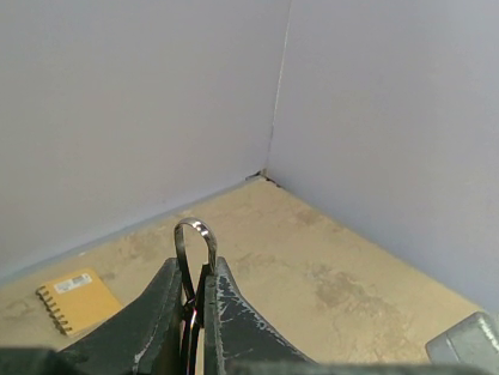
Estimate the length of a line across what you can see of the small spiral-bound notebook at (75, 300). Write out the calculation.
Actual size ≈ 8.1 cm
Opposite edges: (51, 316), (103, 284)
Apparent size = √((103 − 51)² + (316 − 284)²) = 61 px
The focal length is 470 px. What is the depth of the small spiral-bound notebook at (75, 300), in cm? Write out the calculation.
Depth = focal length × actual size / apparent size = 470 × 8.1 / 61 = 62.4 cm
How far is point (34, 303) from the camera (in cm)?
63.2
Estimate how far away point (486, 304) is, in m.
0.72
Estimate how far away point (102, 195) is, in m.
0.76
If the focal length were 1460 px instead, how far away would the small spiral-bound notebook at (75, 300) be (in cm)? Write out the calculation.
Depth = focal length × actual size / apparent size = 1460 × 8.1 / 61 = 193.9 cm
